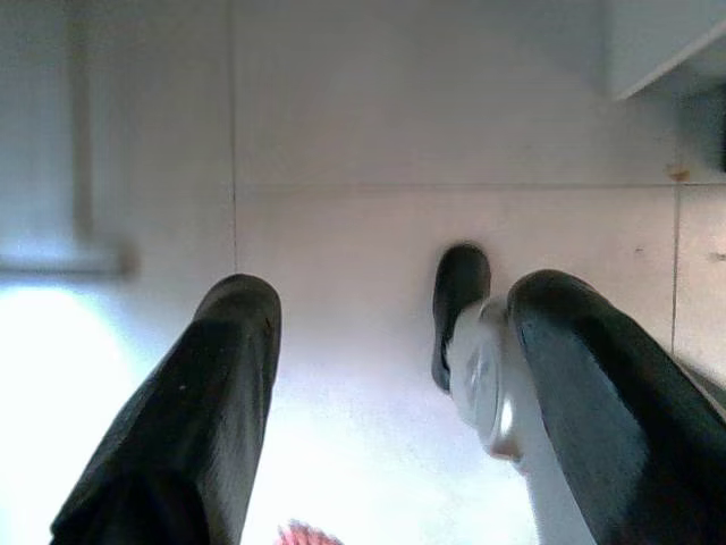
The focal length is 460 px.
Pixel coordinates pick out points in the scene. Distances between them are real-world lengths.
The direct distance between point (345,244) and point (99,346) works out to 394 mm.
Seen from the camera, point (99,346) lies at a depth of 669 mm.
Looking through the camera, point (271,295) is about 99 mm away.
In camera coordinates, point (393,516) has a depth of 647 mm.
